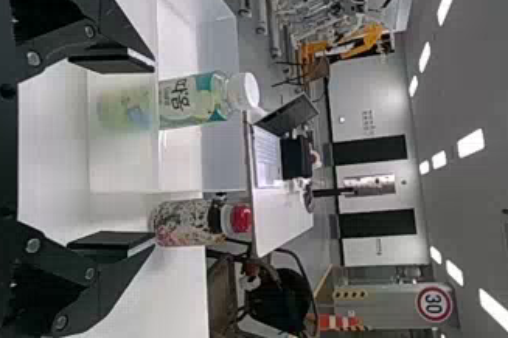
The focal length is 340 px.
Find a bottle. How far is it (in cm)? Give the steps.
Pixel: (199, 98)
Edge pixels: (203, 73), (212, 122)
Size in the image = √((212 - 203)² + (122 - 73)²) = 50 px
Real size ≈ 5.2 cm
Depth = focal length · real size / size in the image = 340 · 5.2 / 50 = 35.4 cm
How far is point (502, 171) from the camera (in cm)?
375.0
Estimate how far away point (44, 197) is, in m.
0.316
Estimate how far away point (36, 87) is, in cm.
32.2
